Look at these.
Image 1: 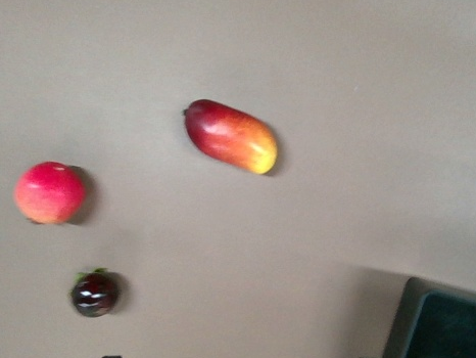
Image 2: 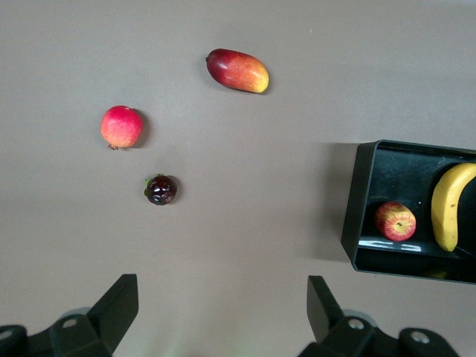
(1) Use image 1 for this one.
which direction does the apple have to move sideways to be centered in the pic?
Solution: right
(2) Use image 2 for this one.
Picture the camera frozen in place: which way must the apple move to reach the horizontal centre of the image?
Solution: left
